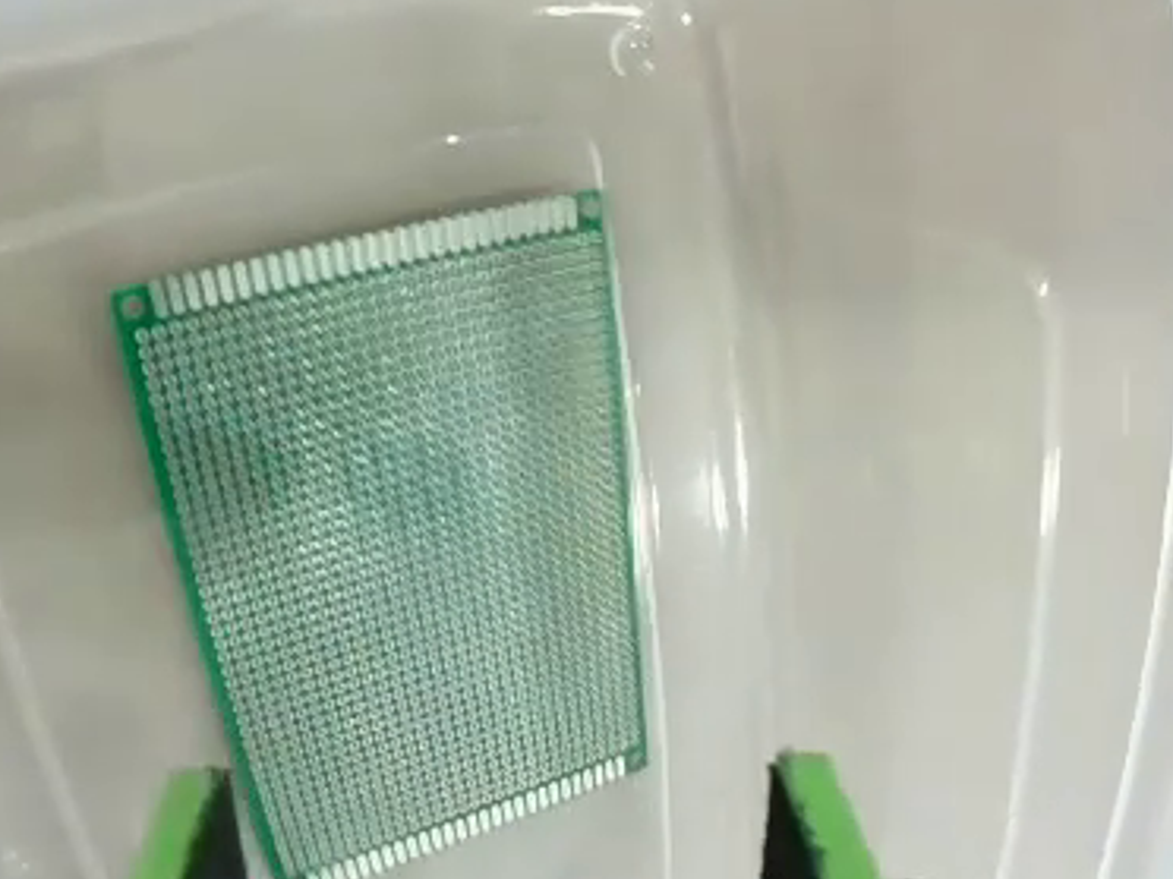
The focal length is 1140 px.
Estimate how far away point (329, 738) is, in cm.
19.7
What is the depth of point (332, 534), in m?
0.185
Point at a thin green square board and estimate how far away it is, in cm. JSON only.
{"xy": [386, 411], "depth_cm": 18.2}
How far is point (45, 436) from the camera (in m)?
0.161
